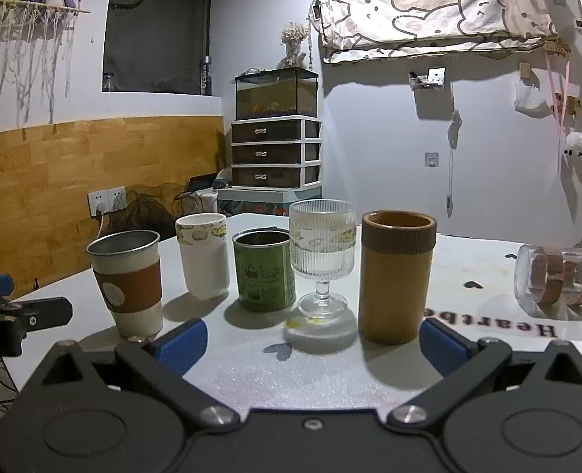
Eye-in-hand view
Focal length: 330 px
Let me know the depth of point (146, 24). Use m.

1.173 m

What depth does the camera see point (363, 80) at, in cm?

121.1 cm

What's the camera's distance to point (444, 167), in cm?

114.6 cm

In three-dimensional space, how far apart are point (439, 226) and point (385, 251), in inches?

41.7 in

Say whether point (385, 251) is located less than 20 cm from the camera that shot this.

nope

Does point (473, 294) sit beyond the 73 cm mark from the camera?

nope

